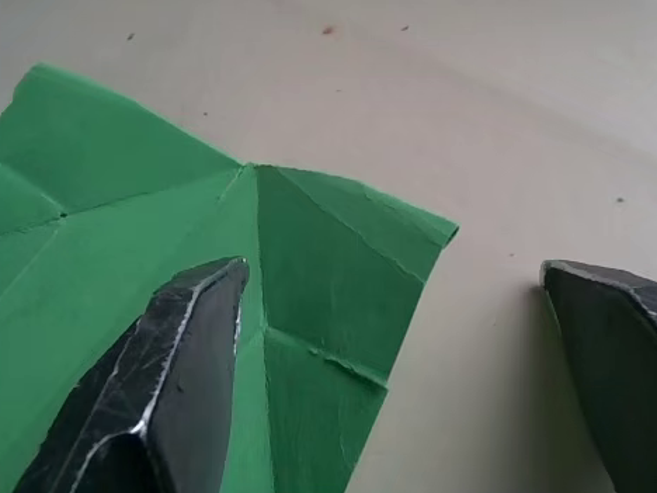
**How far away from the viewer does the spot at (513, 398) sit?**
approx. 10 centimetres

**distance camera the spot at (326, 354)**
approx. 11 centimetres

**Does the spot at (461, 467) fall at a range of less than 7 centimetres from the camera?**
no

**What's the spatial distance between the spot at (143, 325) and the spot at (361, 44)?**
approx. 11 centimetres

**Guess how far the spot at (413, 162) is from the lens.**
approx. 13 centimetres

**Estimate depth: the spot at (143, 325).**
approx. 8 centimetres

